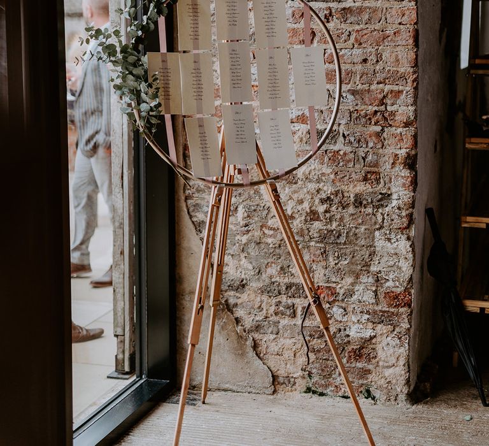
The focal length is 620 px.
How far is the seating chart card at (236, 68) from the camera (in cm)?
205.1
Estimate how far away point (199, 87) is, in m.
2.03
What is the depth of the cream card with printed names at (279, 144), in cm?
212.3
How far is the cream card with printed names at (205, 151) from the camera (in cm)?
206.2
